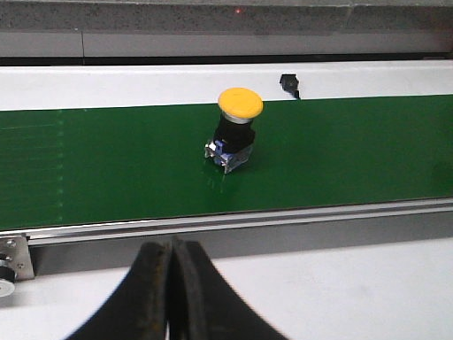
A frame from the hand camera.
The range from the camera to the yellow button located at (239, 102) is 35.6 cm.
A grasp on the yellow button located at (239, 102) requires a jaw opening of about 3.7 cm.
